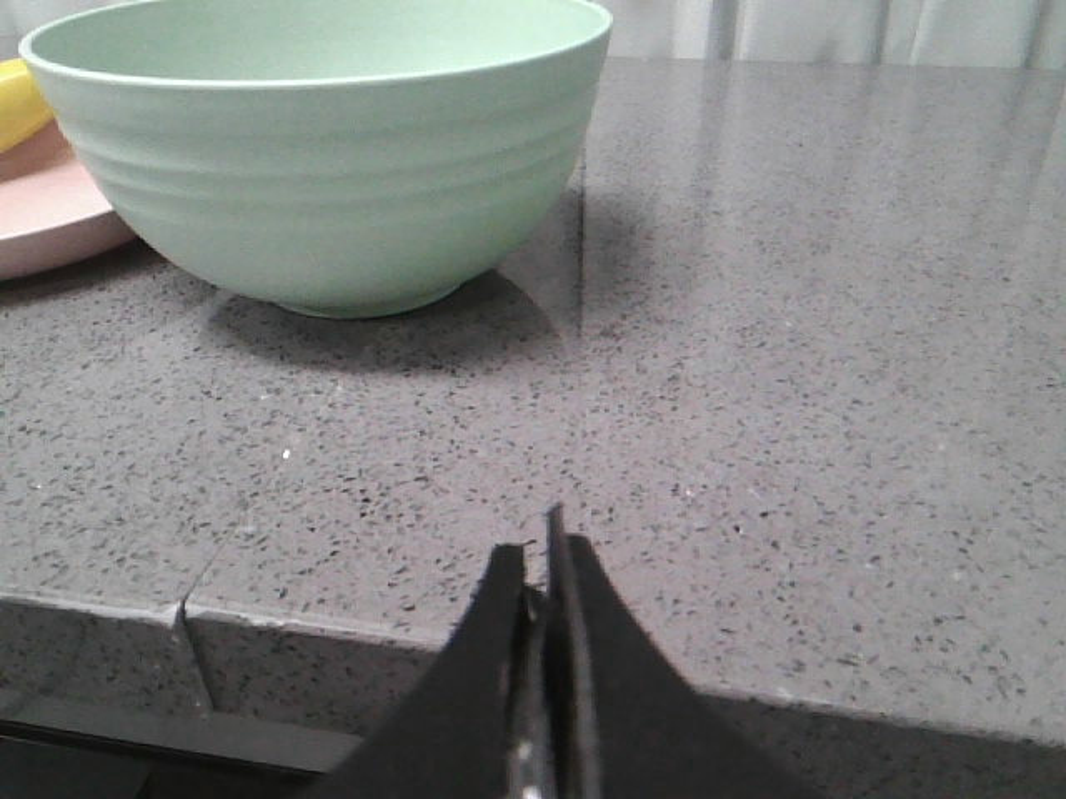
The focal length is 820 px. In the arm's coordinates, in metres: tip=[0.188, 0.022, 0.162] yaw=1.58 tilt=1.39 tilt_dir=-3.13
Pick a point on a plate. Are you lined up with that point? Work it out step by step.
Plate: pixel (42, 232)
Where the gripper would land if lowered straight down: below the image
Error right in the image: about -0.186 m
Error up in the image: about 0.212 m
Image right, in the arm's axes = (cos(yaw), sin(yaw)) = (cos(1.58), sin(1.58)) = (-0.009, 1.000)
Image up, in the arm's axes = (-sin(yaw), cos(yaw)) = (-1.000, -0.009)
Move = error right * image right + error up * image up = -0.186 * (-0.009, 1.000) + 0.212 * (-1.000, -0.009) = (-0.210, -0.188) m
New position = tip + move = (0.188, 0.022) + (-0.210, -0.188) = (-0.022, -0.166) m
Length of the move = sqrt((-0.210)^2 + (-0.188)^2) = 0.282 m
Lined up (within 0.02 m)? 0.282 >= 0.02, so no
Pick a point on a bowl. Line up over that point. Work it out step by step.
Bowl: pixel (327, 157)
Where the gripper would land if lowered straight down: below the image
Error right in the image: about -0.057 m
Error up in the image: about 0.139 m
Image right, in the arm's axes = (cos(yaw), sin(yaw)) = (cos(1.58), sin(1.58)) = (-0.009, 1.000)
Image up, in the arm's axes = (-sin(yaw), cos(yaw)) = (-1.000, -0.009)
Move = error right * image right + error up * image up = -0.057 * (-0.009, 1.000) + 0.139 * (-1.000, -0.009) = (-0.138, -0.058) m
New position = tip + move = (0.188, 0.022) + (-0.138, -0.058) = (0.050, -0.036) m
Length of the move = sqrt((-0.138)^2 + (-0.058)^2) = 0.150 m
Lined up to begin with (within 0.02 m)? 0.150 >= 0.02, so no
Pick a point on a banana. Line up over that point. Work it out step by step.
Banana: pixel (24, 109)
Where the gripper would land if lowered straight down: below the image
Error right in the image: about -0.260 m
Error up in the image: about 0.349 m
Image right, in the arm's axes = (cos(yaw), sin(yaw)) = (cos(1.58), sin(1.58)) = (-0.009, 1.000)
Image up, in the arm's axes = (-sin(yaw), cos(yaw)) = (-1.000, -0.009)
Move = error right * image right + error up * image up = -0.260 * (-0.009, 1.000) + 0.349 * (-1.000, -0.009) = (-0.347, -0.263) m
New position = tip + move = (0.188, 0.022) + (-0.347, -0.263) = (-0.159, -0.241) m
Length of the move = sqrt((-0.347)^2 + (-0.263)^2) = 0.435 m
Lined up to begin with (within 0.02 m)? 0.435 >= 0.02, so no
